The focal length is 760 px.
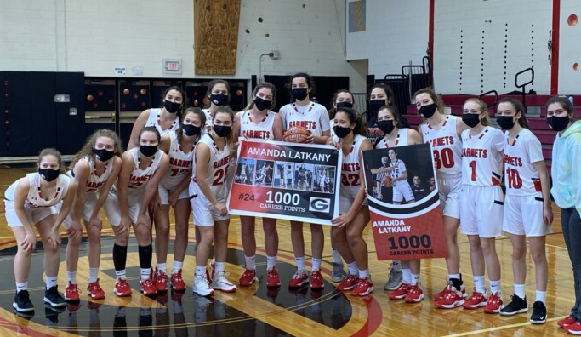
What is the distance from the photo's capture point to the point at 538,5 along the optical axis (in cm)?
1560

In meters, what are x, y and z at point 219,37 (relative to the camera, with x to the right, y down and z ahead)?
(-1.80, -3.29, 19.29)

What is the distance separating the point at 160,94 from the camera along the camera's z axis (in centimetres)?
1896

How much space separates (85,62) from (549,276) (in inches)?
536

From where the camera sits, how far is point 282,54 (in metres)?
20.2

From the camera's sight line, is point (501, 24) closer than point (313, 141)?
No

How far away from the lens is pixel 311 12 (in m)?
20.6

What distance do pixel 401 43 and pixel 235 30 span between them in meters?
4.20

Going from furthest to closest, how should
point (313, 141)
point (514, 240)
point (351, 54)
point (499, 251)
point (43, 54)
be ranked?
1. point (351, 54)
2. point (43, 54)
3. point (499, 251)
4. point (313, 141)
5. point (514, 240)

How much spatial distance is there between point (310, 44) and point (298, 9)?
99 cm

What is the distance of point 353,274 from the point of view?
6583 mm

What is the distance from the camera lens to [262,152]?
6470 mm

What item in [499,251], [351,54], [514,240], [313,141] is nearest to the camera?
[514,240]

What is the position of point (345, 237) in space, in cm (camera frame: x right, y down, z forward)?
(47, 59, 648)

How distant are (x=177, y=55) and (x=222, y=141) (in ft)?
43.1

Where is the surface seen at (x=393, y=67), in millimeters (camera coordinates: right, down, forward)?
(2612, -2558, 19360)

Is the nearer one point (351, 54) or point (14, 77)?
point (14, 77)

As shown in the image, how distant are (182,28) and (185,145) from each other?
1323 centimetres

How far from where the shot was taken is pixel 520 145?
17.8 feet

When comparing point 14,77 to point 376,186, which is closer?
point 376,186

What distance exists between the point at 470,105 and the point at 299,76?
5.41 feet

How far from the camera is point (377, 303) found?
6095mm

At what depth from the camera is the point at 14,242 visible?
8.55 metres
